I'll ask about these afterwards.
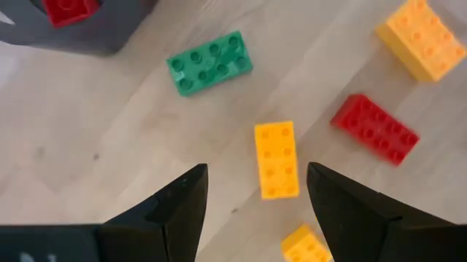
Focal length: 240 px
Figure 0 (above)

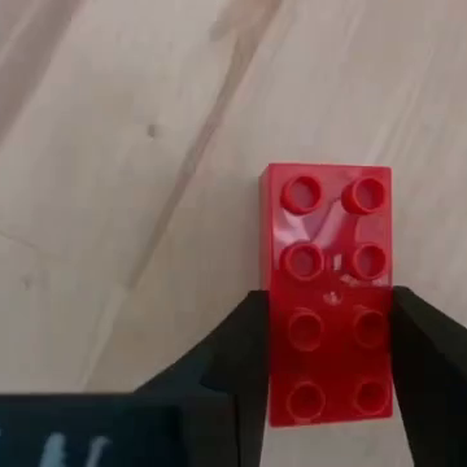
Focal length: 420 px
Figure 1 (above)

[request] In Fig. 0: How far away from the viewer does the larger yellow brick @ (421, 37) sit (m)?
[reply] approximately 0.181 meters
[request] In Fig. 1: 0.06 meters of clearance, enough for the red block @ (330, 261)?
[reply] yes
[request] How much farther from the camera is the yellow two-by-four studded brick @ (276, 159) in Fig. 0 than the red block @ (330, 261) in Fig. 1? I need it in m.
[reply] 0.092 meters
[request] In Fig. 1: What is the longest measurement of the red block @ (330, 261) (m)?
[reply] approximately 0.061 meters
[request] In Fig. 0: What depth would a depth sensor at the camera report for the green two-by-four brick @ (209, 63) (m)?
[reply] approximately 0.185 meters
